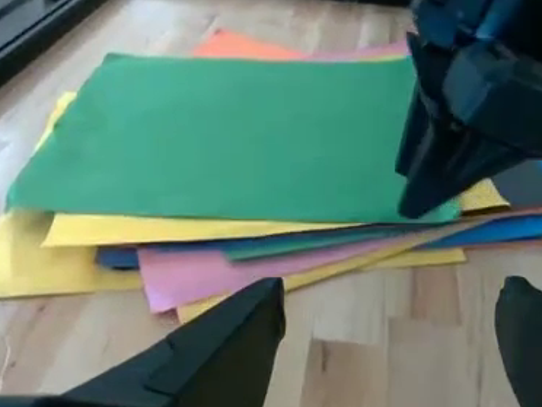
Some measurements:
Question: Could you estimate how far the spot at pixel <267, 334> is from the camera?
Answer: The depth is 9.3 centimeters.

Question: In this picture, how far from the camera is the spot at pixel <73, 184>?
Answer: It's about 34.6 centimeters away.

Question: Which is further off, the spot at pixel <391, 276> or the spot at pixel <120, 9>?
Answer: The spot at pixel <120, 9> is more distant.

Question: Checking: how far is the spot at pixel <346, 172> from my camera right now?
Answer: 35.7 centimeters.

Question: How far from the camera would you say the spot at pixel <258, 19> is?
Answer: The camera is 57.7 centimeters from the spot at pixel <258, 19>.

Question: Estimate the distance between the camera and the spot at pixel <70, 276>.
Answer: 30.4 centimeters from the camera.

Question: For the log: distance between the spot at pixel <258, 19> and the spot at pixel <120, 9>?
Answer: Roughly 16.6 centimeters in a straight line.

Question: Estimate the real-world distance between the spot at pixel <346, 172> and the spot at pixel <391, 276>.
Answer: They're about 9.7 centimeters apart.

